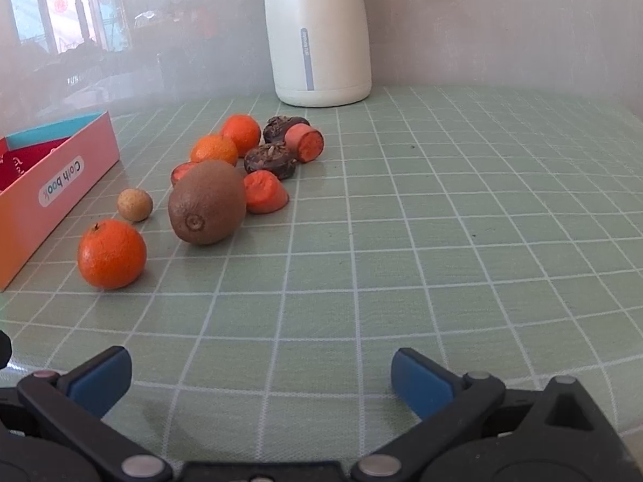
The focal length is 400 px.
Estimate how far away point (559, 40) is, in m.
0.435
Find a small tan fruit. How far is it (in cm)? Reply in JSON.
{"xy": [132, 202], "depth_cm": 28.0}
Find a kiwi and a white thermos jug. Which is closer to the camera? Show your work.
Kiwi: pixel (207, 200), depth: about 22.8 cm
White thermos jug: pixel (315, 5), depth: about 39.7 cm
Depths: 22.8 < 39.7
Answer: kiwi
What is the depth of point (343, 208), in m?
0.269
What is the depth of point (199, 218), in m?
0.228
